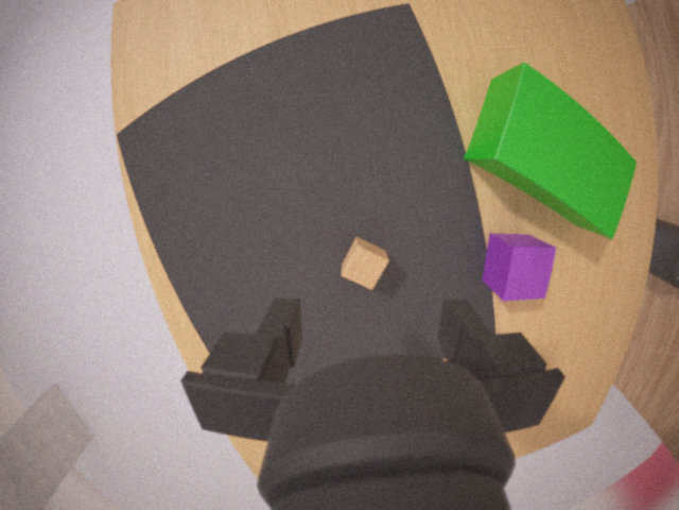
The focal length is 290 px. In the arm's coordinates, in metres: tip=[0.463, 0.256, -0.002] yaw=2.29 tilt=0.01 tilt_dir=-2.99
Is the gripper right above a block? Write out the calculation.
Block: pixel (364, 264)
Going straight down, the gripper lands at: (364, 264)
Error right in the image ≈ 0.000 m
Error up in the image ≈ 0.000 m
Image right, in the arm's axes = (cos(yaw), sin(yaw)) = (cos(2.29), sin(2.29)) = (-0.659, 0.752)
Image up, in the arm's axes = (-sin(yaw), cos(yaw)) = (-0.752, -0.659)
Move = error right · image right + error up · image up = 0.000 · (-0.659, 0.752) + 0.000 · (-0.752, -0.659) = (0.000, 0.000) m
Goal = tip + move = (0.463, 0.256) + (0.000, 0.000) = (0.463, 0.256) m
Length of the move = √(0.000² + 0.000²) = 0.000 m
Lined up (within 0.02 m)? 0.000 < 0.02, so yes
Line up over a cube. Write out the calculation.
Cube: pixel (518, 266)
Going straight down, the gripper lands at: (364, 264)
Error right in the image ≈ 0.112 m
Error up in the image ≈ 0.005 m
Image right, in the arm's axes = (cos(yaw), sin(yaw)) = (cos(2.29), sin(2.29)) = (-0.659, 0.752)
Image up, in the arm's axes = (-sin(yaw), cos(yaw)) = (-0.752, -0.659)
Move = error right · image right + error up · image up = 0.112 · (-0.659, 0.752) + 0.005 · (-0.752, -0.659) = (-0.078, 0.081) m
Goal = tip + move = (0.463, 0.256) + (-0.078, 0.081) = (0.385, 0.337) m
Length of the move = √((-0.078)² + 0.081²) = 0.112 m
Already lined up (within 0.02 m)? 0.112 ≥ 0.02, so no
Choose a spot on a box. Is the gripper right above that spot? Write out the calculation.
Box: pixel (552, 150)
Going straight down, the gripper lands at: (364, 264)
Error right in the image ≈ 0.123 m
Error up in the image ≈ 0.089 m
Image right, in the arm's axes = (cos(yaw), sin(yaw)) = (cos(2.29), sin(2.29)) = (-0.659, 0.752)
Image up, in the arm's axes = (-sin(yaw), cos(yaw)) = (-0.752, -0.659)
Move = error right · image right + error up · image up = 0.123 · (-0.659, 0.752) + 0.089 · (-0.752, -0.659) = (-0.148, 0.034) m
Goal = tip + move = (0.463, 0.256) + (-0.148, 0.034) = (0.315, 0.290) m
Length of the move = √((-0.148)² + 0.034²) = 0.152 m
Lined up (within 0.02 m)? 0.152 ≥ 0.02, so no
